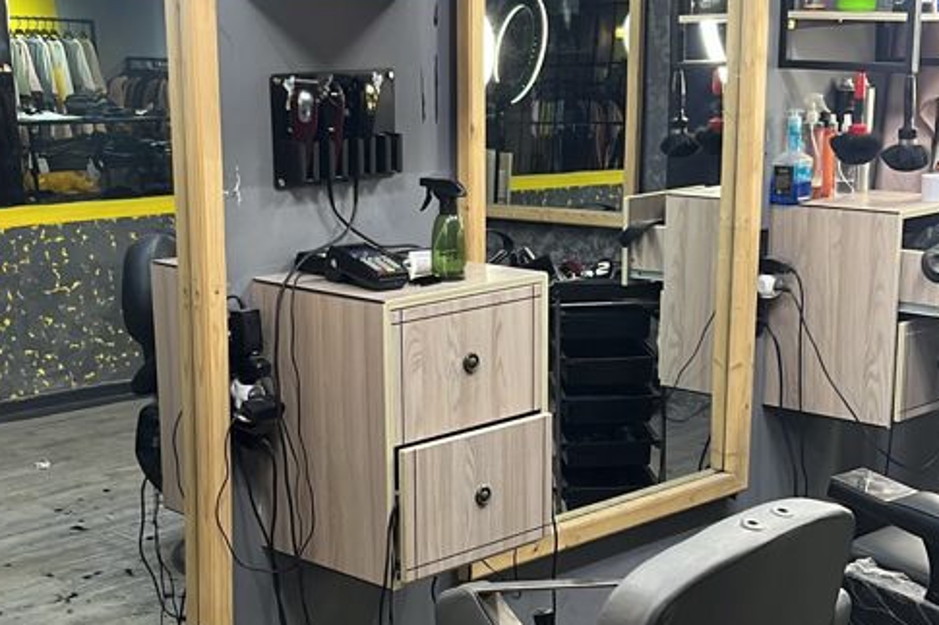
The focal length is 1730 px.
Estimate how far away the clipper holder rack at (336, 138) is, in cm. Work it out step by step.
Edges: (271, 136), (401, 136)
True span ≈ 23.7 cm
Span in the image = 401 - 271 = 130 px
Depth = focal length × true span / span in the image = 1730 × 23.7 / 130 = 315.4 cm
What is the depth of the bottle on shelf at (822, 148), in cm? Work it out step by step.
Edges: (822, 99), (821, 199)
True span ≈ 24.6 cm
Span in the image = √((822 - 821)² + (199 - 99)²) = 100 px
Depth = focal length × true span / span in the image = 1730 × 24.6 / 100 = 425.6 cm
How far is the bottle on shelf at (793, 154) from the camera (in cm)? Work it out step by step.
Edges: (791, 112), (791, 204)
True span ≈ 22.4 cm
Span in the image = 204 - 112 = 92 px
Depth = focal length × true span / span in the image = 1730 × 22.4 / 92 = 421.2 cm
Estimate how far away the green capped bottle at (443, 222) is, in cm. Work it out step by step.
Edges: (441, 177), (452, 281)
True span ≈ 18.8 cm
Span in the image = √((452 - 441)² + (281 - 177)²) = 105 px
Depth = focal length × true span / span in the image = 1730 × 18.8 / 105 = 309.8 cm
